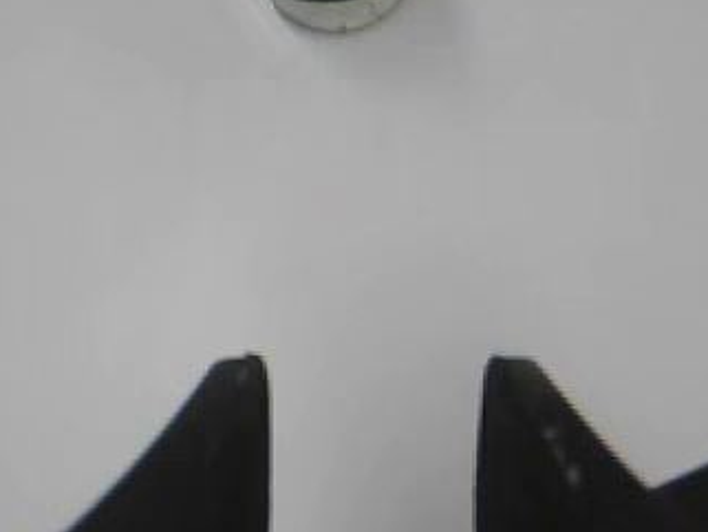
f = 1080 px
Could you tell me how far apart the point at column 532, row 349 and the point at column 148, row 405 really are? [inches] Somewhere around 5.2 in.
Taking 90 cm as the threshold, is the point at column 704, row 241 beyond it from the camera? Nope.
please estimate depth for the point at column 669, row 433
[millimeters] Roughly 366 mm from the viewpoint.
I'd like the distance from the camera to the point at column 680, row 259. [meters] That's 0.384 m.
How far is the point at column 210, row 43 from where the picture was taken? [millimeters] I'd estimate 419 mm.
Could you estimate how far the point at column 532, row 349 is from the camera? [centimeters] Its depth is about 37.6 cm.
